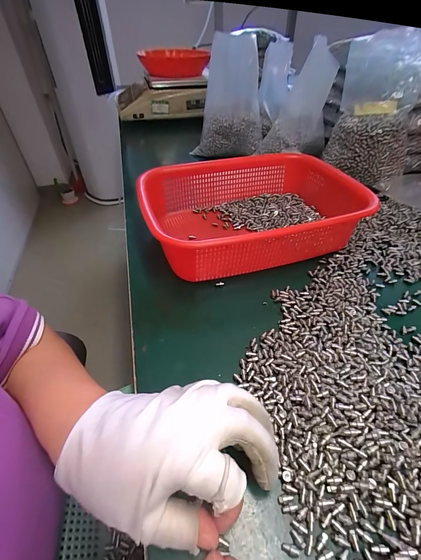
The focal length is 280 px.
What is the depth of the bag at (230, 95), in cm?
60.2
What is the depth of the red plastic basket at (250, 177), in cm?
39.8
